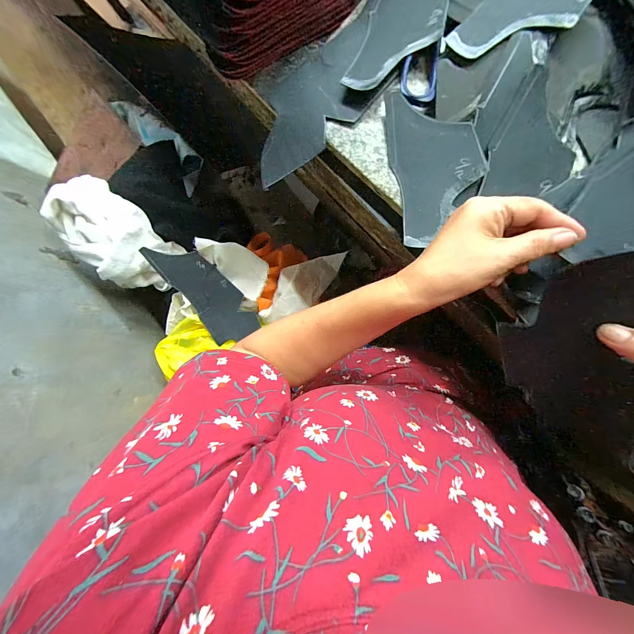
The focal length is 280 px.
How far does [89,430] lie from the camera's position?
1.369 feet

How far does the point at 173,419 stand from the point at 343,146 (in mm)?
311

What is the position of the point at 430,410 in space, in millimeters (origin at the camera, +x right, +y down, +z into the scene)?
(122, 100, 302)

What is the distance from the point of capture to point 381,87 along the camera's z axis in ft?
0.982

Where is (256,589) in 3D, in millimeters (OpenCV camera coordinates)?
(-27, 122, 125)

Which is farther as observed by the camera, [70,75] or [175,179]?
[70,75]

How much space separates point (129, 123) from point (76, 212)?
0.852ft

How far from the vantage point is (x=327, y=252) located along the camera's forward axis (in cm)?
60.1

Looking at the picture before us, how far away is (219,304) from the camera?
21.25 inches

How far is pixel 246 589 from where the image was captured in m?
0.124

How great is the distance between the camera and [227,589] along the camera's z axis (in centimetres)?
12.2

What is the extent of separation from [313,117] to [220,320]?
0.372 meters

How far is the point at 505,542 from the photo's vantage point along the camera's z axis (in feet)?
0.642

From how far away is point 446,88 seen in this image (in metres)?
0.275

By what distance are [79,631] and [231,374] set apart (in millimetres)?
159

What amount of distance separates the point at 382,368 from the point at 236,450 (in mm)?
252

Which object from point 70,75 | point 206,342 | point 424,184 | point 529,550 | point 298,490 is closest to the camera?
point 298,490

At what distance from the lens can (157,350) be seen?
1.660ft

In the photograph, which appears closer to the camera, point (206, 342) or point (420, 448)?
point (420, 448)

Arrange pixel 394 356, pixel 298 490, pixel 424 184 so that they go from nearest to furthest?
1. pixel 298 490
2. pixel 424 184
3. pixel 394 356

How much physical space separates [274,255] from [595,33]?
0.480 meters

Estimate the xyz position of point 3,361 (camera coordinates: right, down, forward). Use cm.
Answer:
(-40.8, 5.8, 36.4)

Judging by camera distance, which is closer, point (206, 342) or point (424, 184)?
point (424, 184)
